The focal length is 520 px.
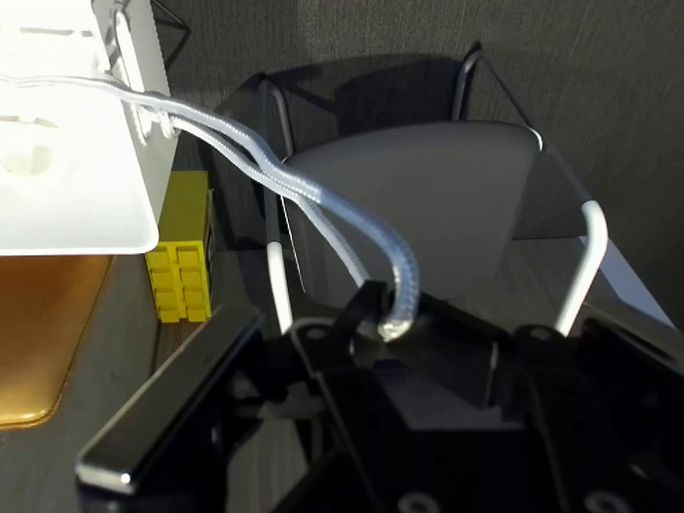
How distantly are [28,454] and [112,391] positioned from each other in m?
0.358

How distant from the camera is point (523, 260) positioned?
5.491 ft

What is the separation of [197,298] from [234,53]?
0.628m

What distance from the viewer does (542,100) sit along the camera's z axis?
1.419 metres

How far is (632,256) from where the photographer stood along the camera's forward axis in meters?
1.844

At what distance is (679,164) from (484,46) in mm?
743

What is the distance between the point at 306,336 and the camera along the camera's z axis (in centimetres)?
12.6

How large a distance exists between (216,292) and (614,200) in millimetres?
1244

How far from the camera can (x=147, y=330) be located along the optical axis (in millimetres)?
1295

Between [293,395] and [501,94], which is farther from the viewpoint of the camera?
[501,94]

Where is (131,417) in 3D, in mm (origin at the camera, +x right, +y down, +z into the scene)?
(-38, 29, 91)

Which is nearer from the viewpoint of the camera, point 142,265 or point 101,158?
point 101,158

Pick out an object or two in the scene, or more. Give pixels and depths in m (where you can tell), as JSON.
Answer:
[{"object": "white cord", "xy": [367, 220]}, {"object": "yellow box", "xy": [179, 242], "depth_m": 1.247}, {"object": "grey armchair", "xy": [412, 192], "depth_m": 1.011}]

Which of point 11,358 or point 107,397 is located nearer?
point 11,358

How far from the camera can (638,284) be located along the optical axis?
1.628 m

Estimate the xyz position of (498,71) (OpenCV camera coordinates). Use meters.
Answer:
(0.353, -0.421, 1.224)

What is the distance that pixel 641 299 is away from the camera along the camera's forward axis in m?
1.592

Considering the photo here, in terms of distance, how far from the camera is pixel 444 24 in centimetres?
124.6
